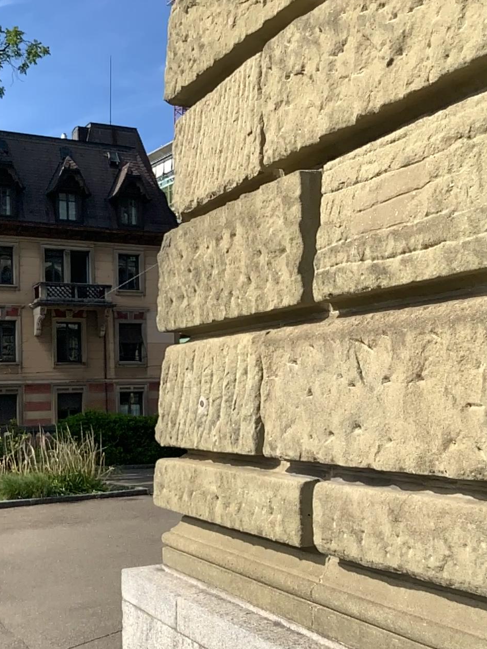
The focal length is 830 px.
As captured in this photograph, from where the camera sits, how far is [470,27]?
2.12 metres

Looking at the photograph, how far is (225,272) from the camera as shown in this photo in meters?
3.15

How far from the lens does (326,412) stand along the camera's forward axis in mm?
2524

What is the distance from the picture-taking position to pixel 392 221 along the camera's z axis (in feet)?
7.71

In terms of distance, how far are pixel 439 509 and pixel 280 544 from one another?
2.71 feet

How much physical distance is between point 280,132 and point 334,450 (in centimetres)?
111

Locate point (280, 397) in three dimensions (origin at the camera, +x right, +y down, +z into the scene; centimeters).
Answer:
(12, 24, 276)

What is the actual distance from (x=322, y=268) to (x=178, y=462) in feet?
4.03

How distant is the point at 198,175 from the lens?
3455 mm

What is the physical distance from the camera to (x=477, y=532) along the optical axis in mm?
2004

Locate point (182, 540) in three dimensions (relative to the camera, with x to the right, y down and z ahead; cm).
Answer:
(-25, 90, 340)

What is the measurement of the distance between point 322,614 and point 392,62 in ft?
5.36

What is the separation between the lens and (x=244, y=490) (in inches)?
117

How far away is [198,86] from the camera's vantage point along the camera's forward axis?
3.61 m

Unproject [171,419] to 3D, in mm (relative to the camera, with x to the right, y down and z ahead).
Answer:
(-304, 403, 3471)

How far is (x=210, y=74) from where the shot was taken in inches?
137

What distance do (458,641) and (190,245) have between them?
1.90 metres
